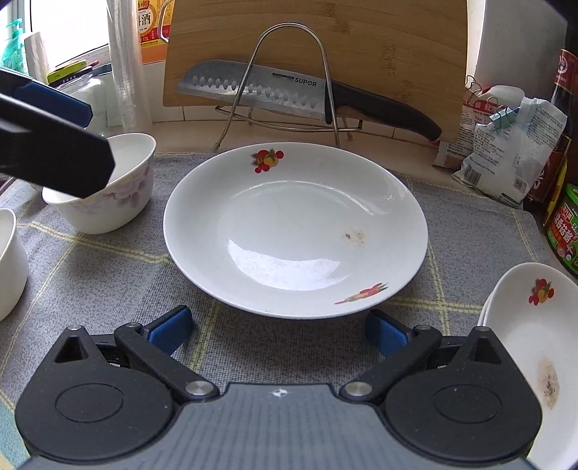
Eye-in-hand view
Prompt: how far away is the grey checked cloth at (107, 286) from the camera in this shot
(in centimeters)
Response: 16.3 centimeters

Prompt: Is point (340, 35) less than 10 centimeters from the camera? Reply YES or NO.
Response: NO

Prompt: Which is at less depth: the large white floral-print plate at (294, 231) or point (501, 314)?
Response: Point (501, 314)

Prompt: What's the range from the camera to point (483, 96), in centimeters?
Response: 23.5 centimeters

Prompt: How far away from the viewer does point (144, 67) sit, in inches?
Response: 12.3 inches

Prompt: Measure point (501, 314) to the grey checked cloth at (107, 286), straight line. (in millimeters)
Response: 264 millimeters

